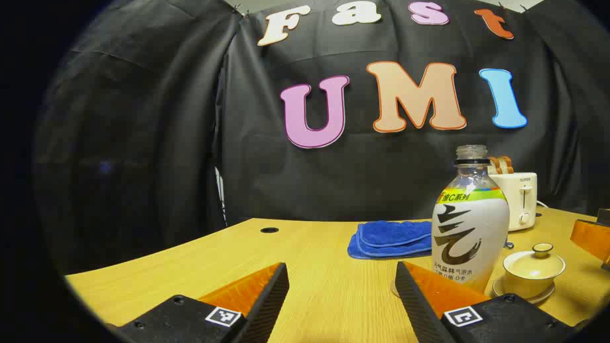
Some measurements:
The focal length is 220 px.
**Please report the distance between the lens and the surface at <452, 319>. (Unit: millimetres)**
48

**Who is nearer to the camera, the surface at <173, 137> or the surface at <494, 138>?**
surface at <494, 138>

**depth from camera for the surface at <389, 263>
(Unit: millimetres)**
314

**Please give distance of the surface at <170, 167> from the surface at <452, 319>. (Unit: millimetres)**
948

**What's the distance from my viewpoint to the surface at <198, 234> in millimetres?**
789

